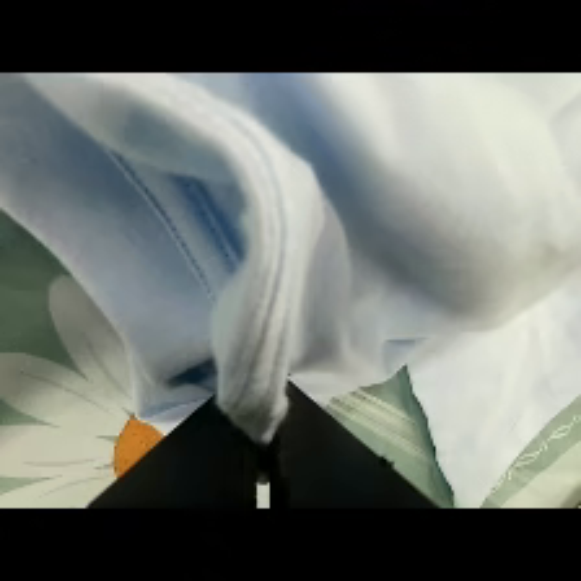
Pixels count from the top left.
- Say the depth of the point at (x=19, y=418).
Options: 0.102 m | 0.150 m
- 0.150 m
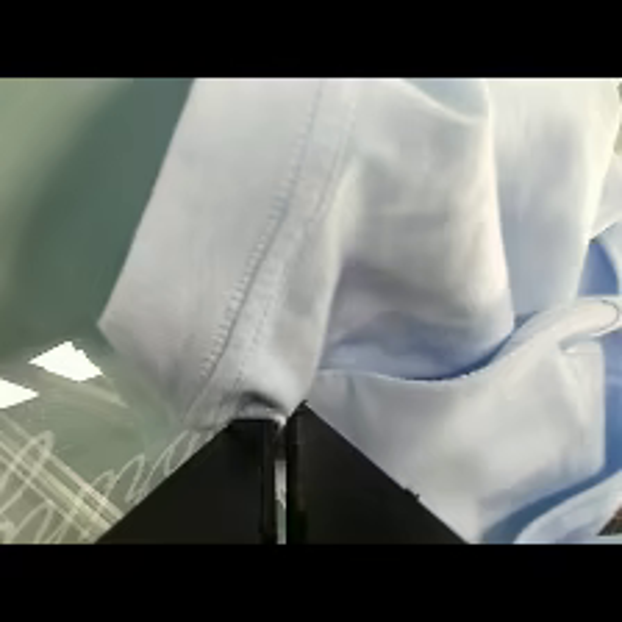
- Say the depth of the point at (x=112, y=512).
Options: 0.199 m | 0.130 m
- 0.199 m
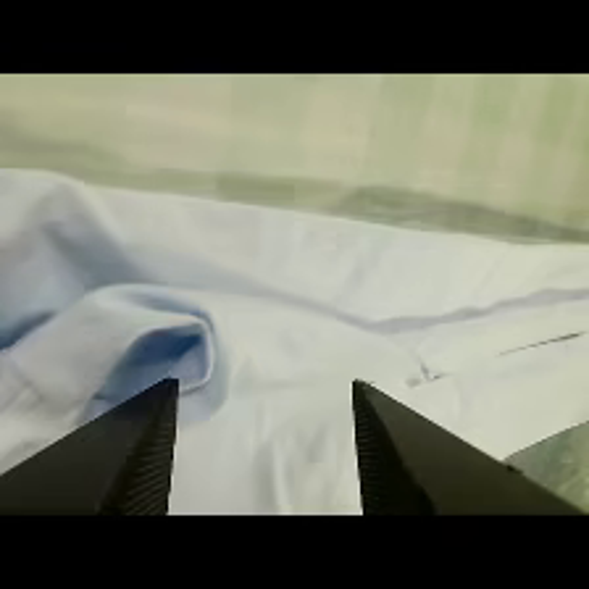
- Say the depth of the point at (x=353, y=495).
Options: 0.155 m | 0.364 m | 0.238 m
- 0.364 m
